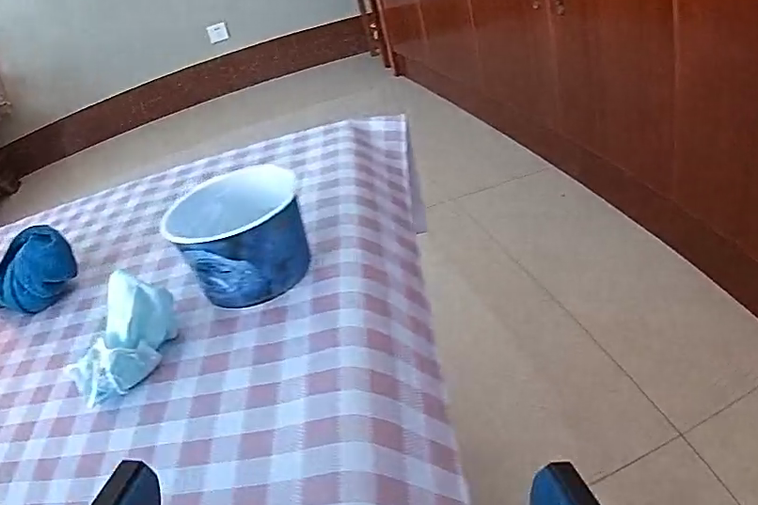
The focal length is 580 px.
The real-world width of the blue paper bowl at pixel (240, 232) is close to 66 mm.
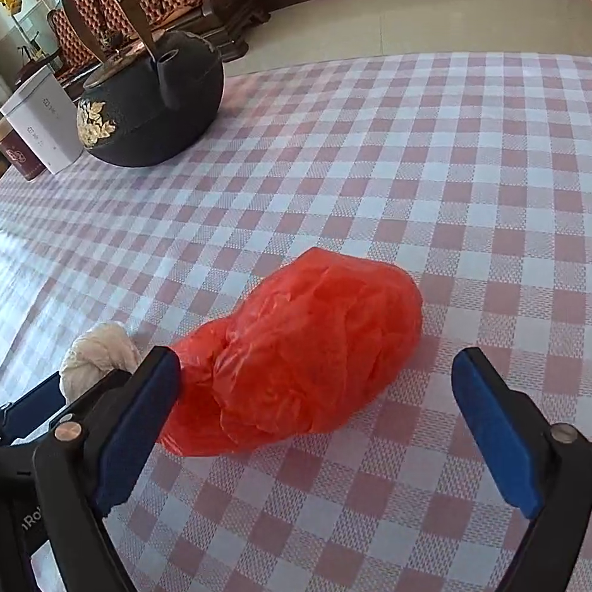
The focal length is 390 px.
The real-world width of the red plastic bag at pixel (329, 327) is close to 50 mm.
